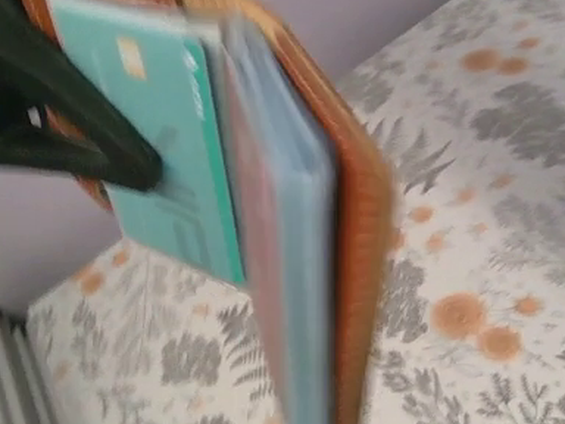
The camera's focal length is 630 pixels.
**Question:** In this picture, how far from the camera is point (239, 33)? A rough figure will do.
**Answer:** 14 cm

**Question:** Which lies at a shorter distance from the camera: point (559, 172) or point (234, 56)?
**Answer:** point (234, 56)

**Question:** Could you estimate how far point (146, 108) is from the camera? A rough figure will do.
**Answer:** 18 cm

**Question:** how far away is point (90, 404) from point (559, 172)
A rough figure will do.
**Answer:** 47 cm

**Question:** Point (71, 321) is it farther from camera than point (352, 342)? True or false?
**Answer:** true

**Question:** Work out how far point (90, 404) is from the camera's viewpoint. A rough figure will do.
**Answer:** 58 cm

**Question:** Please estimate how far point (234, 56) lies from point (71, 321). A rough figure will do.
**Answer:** 58 cm

